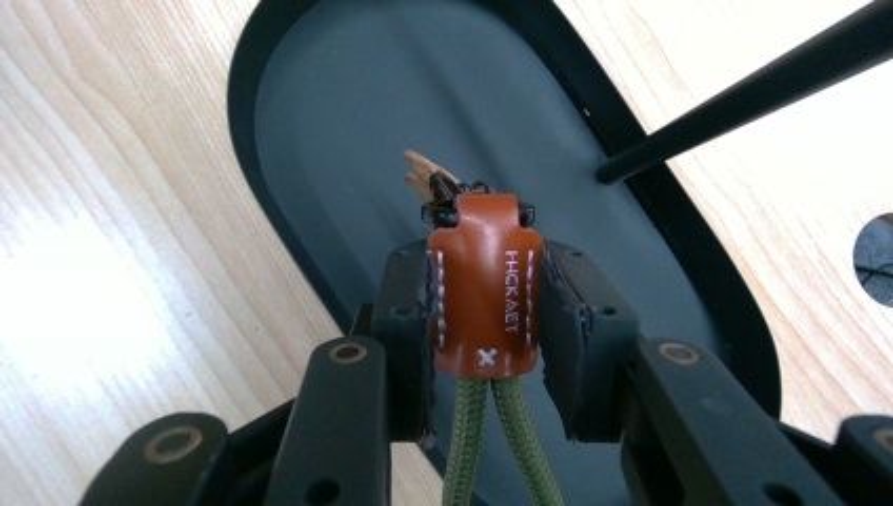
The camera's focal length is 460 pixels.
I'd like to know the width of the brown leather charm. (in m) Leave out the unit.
0.019

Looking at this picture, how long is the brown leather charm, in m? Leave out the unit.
0.033

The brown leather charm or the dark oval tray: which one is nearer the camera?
brown leather charm

